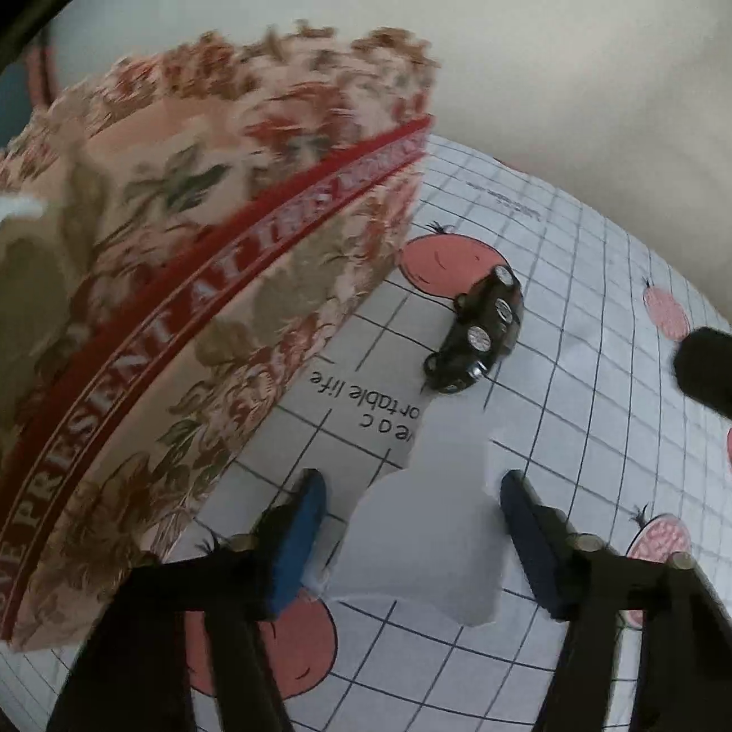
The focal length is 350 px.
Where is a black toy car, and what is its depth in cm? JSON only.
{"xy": [482, 337], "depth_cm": 15.3}
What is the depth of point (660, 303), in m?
0.254
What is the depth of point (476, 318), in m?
0.157
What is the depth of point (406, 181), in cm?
14.2
